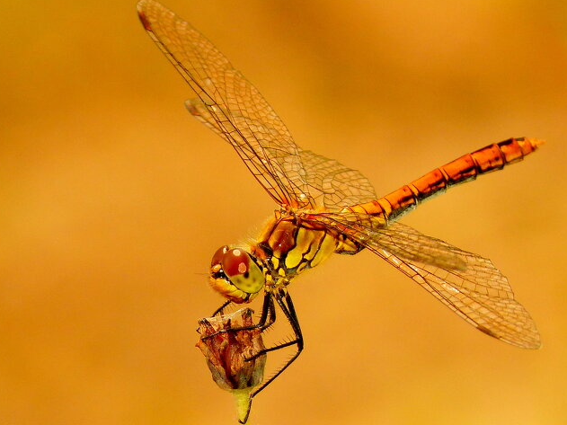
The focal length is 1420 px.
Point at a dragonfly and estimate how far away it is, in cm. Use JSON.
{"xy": [331, 203], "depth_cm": 14.8}
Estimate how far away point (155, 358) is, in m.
0.18
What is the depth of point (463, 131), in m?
0.20
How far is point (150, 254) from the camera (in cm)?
18.8
